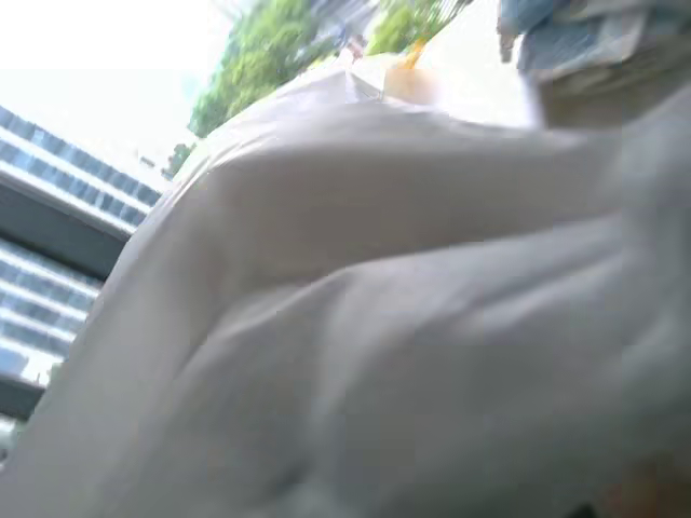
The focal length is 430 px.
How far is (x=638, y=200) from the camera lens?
0.276ft

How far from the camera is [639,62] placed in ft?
0.805

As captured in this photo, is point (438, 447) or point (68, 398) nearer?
point (438, 447)

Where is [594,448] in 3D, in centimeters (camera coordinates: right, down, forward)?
(4.0, 2.9, 6.4)

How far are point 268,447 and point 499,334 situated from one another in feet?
0.174

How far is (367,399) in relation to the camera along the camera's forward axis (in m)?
0.083

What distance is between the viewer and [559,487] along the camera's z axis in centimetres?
7.1

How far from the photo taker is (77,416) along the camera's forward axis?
0.369 ft

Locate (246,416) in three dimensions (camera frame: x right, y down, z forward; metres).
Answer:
(-0.020, 0.035, 0.095)

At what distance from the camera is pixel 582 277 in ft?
0.282

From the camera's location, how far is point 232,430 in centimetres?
9.5

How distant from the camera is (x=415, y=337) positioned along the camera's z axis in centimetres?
8.3

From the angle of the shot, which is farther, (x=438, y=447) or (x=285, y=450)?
(x=285, y=450)

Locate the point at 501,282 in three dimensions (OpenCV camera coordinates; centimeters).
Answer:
(3.4, 0.5, 8.6)

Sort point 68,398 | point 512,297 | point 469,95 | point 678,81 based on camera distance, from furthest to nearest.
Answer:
1. point 469,95
2. point 678,81
3. point 68,398
4. point 512,297

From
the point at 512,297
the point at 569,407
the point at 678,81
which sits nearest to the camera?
the point at 569,407

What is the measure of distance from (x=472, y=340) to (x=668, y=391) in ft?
0.099

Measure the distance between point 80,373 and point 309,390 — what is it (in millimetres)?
65

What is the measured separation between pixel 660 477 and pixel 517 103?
280 mm

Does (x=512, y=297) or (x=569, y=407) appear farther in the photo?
(x=512, y=297)

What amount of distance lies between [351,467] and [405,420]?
0.042ft

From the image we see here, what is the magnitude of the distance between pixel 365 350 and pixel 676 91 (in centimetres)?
25.8

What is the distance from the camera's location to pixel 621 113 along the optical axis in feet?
0.832
